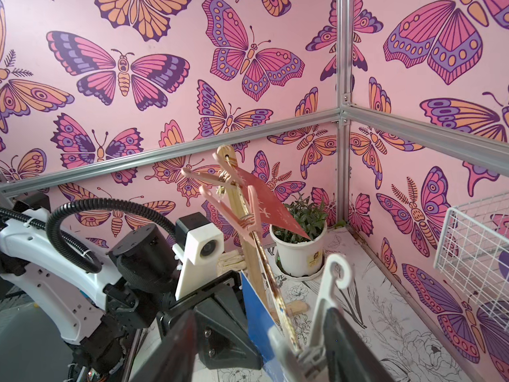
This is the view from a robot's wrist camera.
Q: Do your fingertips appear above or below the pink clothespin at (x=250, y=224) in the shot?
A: The fingertips appear below the pink clothespin at (x=250, y=224) in the shot.
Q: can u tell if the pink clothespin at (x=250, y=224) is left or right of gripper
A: My answer: left.
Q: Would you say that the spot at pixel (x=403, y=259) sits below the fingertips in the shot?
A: No.
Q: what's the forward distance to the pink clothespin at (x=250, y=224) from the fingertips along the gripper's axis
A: Approx. 11.9 cm.
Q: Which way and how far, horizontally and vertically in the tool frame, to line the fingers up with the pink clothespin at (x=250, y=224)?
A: Go 1.2 cm left and 3.2 cm down.
